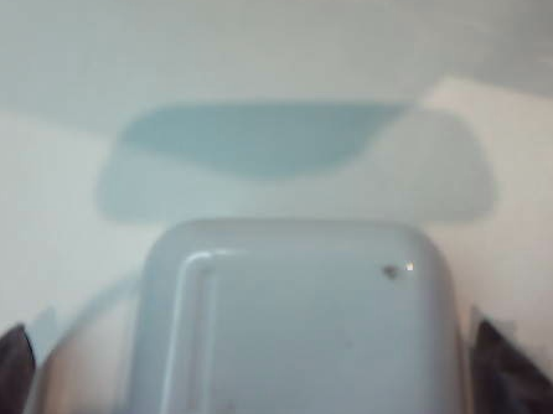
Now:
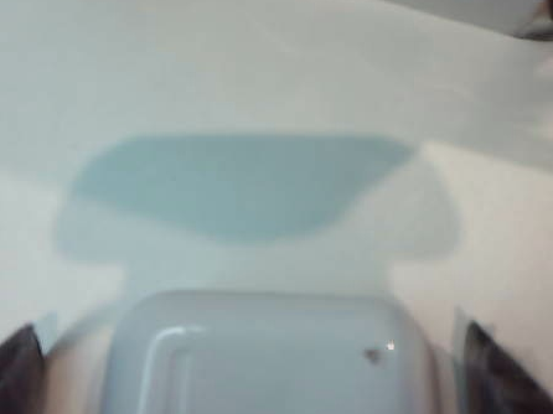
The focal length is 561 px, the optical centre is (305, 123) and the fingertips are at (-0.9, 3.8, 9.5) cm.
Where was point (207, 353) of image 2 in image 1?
[234, 273]
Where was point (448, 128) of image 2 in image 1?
[468, 65]
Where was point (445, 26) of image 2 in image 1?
out of view
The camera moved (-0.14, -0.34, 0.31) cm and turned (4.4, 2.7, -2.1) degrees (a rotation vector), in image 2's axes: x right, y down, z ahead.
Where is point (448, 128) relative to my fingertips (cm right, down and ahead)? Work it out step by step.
Match in image 1: (468, 65)
Lens distortion: small
With the camera's turn undone = (468, 65) rotated by (-4.4, -2.7, 2.1) degrees = (440, 114)
Parallax in y = 114 - 128 = -14 px
Pixels from centre = 114 - 123 = -9 px
Depth = (focal length · move down - pixels from centre · move ahead) / parallax = (561 · (-0.34) - (-9) · 0.31) / (-14) = (-190.74 - (-2.79)) / (-14) = -187.95 / (-14) = 13.4 cm
Right of the camera = (x - centre x) · depth / focal length = (448 - 305) · 13.4 / 561 = 3.4 cm
Down from the camera = (y - centre y) · depth / focal length = (128 - 123) · 13.4 / 561 = 0.1 cm
From the fingertips = (right, down, depth) - fingertips = (3.4, 0.1, 13.4) - (-0.9, 3.8, 9.5) = (4.3, -3.7, 3.9) cm
Would closing now pinch that exact spot? no
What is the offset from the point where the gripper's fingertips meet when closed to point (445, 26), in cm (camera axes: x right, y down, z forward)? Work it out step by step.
Match in image 1: out of view, so can't triangulate
Depth ≈ 13.9 cm
Right of the camera = (x - centre x) · depth / focal length = (445 - 305) · 13.9 / 561 = 3.5 cm
Down from the camera = (y - centre y) · depth / focal length = (26 - 123) · 13.9 / 561 = -2.4 cm
From the fingertips = (right, down, depth) - fingertips = (3.5, -2.4, 13.9) - (-0.9, 3.8, 9.5) = (4.4, -6.2, 4.4) cm
Would closing now pinch that exact spot? no
